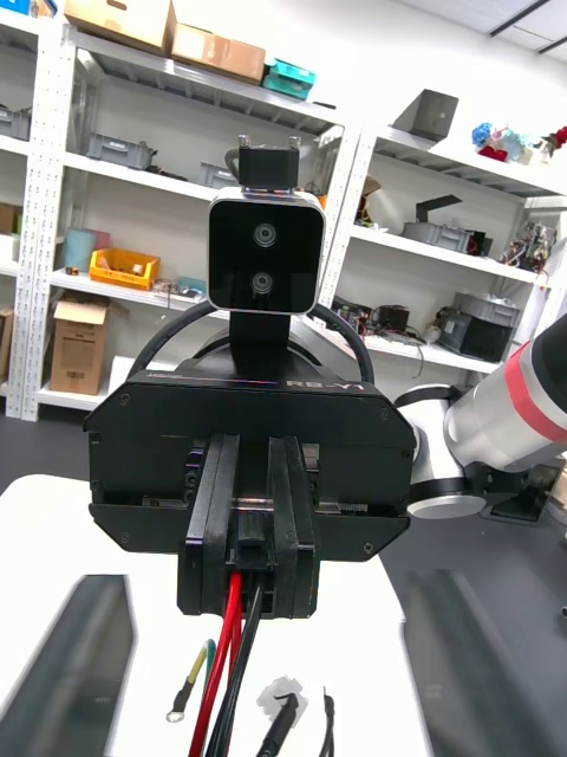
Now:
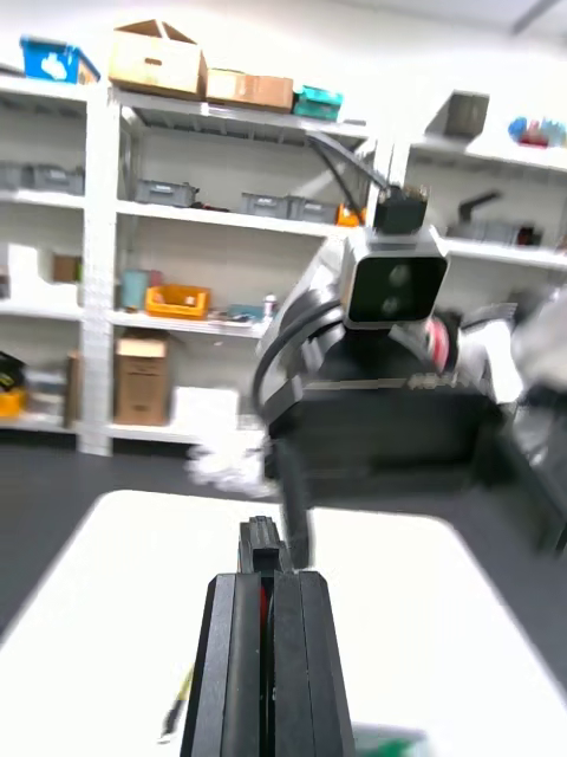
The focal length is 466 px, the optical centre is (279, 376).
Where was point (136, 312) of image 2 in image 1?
[77, 275]
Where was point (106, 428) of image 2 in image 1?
[38, 394]
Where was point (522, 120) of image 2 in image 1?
[487, 126]
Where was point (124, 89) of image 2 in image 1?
[82, 29]
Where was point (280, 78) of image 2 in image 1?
[252, 47]
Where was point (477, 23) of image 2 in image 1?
[455, 22]
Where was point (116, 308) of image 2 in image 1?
[56, 267]
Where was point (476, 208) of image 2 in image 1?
[433, 210]
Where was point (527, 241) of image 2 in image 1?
[477, 248]
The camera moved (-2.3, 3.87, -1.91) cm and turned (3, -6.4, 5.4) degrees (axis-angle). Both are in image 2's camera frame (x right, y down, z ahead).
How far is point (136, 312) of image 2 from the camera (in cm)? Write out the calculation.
In image 1: (77, 275)
Lens distortion: small
Corrected for the turn = (77, 275) rotated by (-3, 6.4, -5.4) degrees = (131, 320)
Parallax in y = 320 - 312 = 8 px, too small to triangulate
Depth by eye: about 255.3 cm
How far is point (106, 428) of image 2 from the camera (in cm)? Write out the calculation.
In image 1: (38, 394)
Lens distortion: small
Corrected for the turn = (38, 394) rotated by (-3, 6.4, -5.4) degrees = (103, 436)
Parallax in y = 436 - 428 = 8 px, too small to triangulate
Depth by eye: about 253.2 cm
